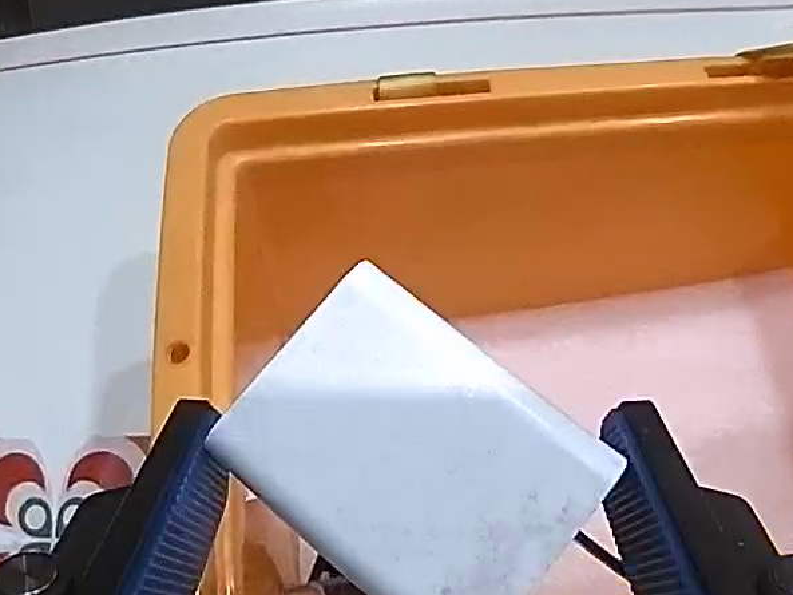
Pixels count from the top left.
Does the white block at pixel (x=389, y=439) fit in 3cm of space side to side? Answer: No.
Find the distance between the orange box at pixel (x=634, y=227) and the camera. Use centimeters. Tell me briefly. Answer: Somewhere near 32.9cm.
Estimate the camera's range to the white block at pixel (x=389, y=439). Use centimeters. Tell me briefly. Answer: Looks like 9.6cm.
